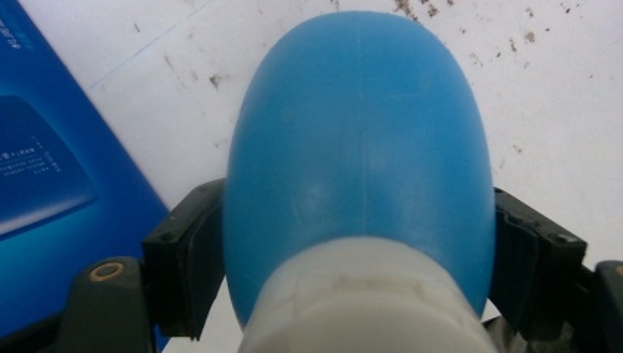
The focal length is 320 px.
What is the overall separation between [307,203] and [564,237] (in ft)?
0.191

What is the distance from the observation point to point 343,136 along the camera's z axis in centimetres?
7.1

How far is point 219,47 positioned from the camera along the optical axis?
0.203 metres

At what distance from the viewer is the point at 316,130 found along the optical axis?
72 millimetres

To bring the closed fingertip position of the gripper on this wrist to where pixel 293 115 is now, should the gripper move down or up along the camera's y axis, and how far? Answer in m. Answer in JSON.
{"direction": "up", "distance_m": 0.022}

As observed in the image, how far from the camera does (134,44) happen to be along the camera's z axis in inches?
8.09

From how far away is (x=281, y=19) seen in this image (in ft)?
0.641

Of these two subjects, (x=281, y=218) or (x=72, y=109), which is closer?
(x=281, y=218)

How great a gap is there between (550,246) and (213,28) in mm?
204

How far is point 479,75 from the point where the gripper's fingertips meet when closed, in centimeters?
14.4

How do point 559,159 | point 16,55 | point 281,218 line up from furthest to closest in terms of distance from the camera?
point 559,159 → point 16,55 → point 281,218

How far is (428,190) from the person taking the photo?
0.226 feet

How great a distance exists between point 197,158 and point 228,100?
0.047 metres

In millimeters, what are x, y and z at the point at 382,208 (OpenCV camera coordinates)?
(15, 7, 67)

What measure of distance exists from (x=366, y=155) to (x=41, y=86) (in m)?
0.213

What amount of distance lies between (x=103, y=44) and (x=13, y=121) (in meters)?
0.075

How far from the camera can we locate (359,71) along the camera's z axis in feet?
0.247

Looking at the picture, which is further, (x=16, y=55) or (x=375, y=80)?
(x=16, y=55)

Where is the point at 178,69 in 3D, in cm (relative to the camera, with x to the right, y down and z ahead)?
(-8.7, -7.0, 20.8)

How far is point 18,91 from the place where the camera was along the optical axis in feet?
0.563

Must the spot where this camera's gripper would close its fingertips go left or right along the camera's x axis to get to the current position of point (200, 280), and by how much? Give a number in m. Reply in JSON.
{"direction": "left", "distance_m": 0.037}

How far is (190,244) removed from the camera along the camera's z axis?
0.073 meters

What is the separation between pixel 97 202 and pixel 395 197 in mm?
186

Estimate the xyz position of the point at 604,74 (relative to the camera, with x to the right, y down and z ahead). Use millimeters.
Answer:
(177, -62, 192)

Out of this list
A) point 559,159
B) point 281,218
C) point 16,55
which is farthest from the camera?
point 559,159

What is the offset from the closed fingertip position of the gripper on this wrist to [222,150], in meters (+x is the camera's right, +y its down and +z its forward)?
(-0.072, -0.026, 0.110)

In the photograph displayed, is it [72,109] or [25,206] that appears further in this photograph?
[72,109]
